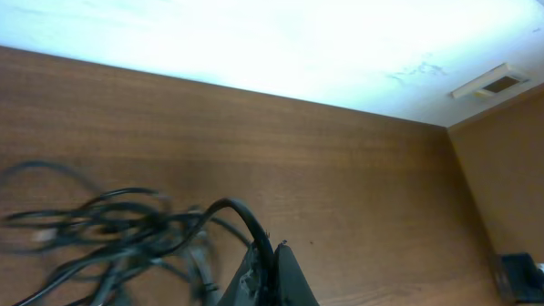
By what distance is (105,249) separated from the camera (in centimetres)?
35.9

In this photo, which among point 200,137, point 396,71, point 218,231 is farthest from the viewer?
point 396,71

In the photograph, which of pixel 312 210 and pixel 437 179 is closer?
pixel 312 210

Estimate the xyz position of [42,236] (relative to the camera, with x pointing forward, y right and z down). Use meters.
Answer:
(0.334, -0.260, 0.095)

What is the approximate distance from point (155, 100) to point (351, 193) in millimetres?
411

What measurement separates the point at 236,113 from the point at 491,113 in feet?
2.471

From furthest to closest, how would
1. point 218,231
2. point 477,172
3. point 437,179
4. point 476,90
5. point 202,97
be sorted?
point 477,172 > point 437,179 > point 476,90 > point 202,97 > point 218,231

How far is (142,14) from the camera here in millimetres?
383

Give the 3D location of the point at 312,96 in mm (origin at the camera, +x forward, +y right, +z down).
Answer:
(639, 86, -123)

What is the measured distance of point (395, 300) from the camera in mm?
559

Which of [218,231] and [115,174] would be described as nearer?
[115,174]

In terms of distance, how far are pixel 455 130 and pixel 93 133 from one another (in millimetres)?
966

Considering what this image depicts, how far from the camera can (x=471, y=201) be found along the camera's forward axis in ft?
2.788

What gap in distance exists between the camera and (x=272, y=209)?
1.645 feet

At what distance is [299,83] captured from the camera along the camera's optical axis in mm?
582

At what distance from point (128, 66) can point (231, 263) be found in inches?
13.46

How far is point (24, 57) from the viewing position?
0.398m

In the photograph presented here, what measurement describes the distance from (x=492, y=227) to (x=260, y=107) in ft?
2.446

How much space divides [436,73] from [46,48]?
2.268 feet

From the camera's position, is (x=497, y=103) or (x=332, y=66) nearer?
(x=332, y=66)

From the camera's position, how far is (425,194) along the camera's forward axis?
2.440ft

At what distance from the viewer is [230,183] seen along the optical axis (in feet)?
1.574

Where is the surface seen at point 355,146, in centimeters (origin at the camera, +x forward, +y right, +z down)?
(67.6, 19.2, -1.5)
